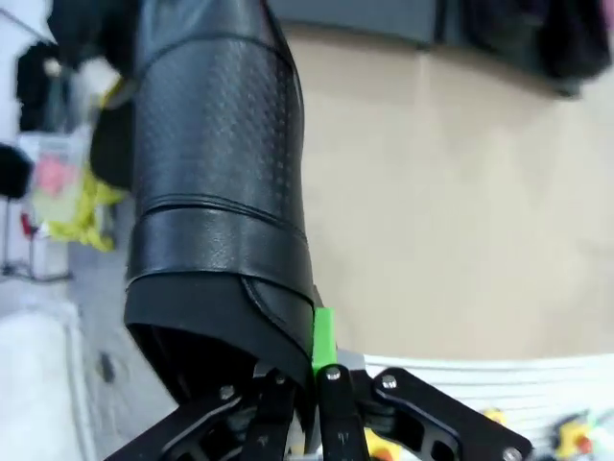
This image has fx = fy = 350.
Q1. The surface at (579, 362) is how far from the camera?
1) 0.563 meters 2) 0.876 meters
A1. 1

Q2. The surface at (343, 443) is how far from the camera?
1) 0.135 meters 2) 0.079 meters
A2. 2

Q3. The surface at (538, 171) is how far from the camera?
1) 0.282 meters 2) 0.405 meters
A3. 2

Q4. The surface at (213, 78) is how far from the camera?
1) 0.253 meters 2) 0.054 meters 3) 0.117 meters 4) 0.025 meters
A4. 3

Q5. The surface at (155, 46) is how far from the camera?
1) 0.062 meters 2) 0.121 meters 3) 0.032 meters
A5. 2

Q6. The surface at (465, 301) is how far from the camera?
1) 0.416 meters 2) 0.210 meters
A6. 1

